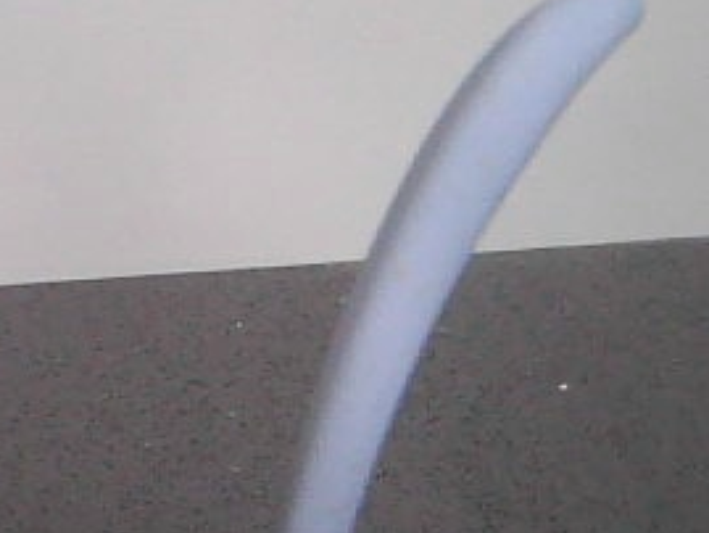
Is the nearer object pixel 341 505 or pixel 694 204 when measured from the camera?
pixel 341 505

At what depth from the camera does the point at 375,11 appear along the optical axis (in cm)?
61.8

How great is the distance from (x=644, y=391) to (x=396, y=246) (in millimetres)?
512

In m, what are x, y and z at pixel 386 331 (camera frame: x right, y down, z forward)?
(0.003, 0.005, 0.104)

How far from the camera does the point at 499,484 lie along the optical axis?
0.539 m

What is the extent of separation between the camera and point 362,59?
62.9cm

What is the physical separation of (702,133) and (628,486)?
0.733 ft

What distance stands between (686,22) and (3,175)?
1.111ft

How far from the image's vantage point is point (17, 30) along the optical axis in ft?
1.933

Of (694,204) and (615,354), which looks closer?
(615,354)

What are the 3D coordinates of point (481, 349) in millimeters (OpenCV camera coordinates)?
(60, 40, 619)

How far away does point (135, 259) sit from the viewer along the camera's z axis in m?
0.663

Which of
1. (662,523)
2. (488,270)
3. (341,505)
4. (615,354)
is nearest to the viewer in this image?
(341,505)

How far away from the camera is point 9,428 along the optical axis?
55.9 cm

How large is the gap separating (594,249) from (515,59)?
60.5 cm

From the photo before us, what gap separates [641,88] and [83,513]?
347mm

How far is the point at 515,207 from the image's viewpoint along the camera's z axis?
0.685 meters

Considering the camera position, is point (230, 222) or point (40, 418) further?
point (230, 222)

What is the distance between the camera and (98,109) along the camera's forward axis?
2.023 feet

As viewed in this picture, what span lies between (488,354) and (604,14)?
20.14 inches

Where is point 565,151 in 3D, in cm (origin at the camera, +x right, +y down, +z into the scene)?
(10.7, -5.8, 67.3)

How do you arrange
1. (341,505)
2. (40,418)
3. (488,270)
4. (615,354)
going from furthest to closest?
(488,270) > (615,354) > (40,418) > (341,505)

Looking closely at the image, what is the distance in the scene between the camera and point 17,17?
1.923 ft
